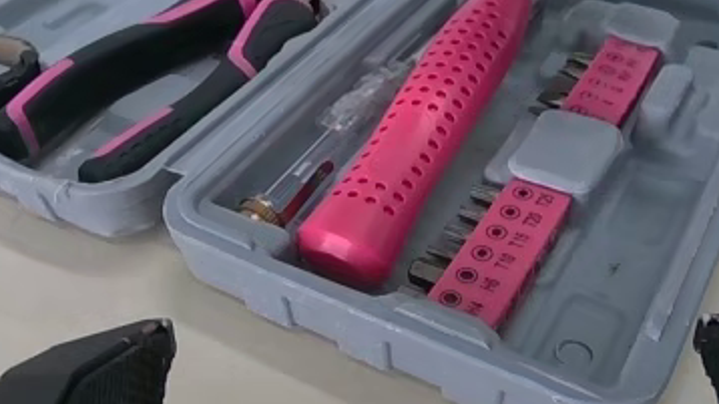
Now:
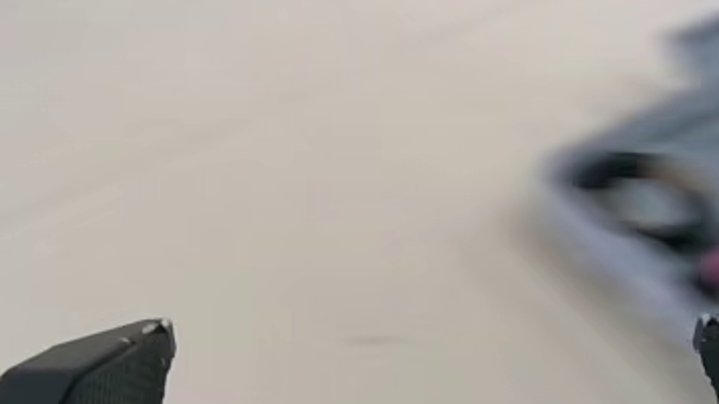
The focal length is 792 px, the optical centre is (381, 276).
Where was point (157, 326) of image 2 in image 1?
on the gripper
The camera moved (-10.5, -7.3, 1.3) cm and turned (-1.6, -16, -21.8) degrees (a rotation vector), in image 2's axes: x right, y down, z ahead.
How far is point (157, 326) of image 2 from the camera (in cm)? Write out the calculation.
Match in image 1: it moves with the camera, so can't triangulate
Depth by eye ≈ 10.0 cm
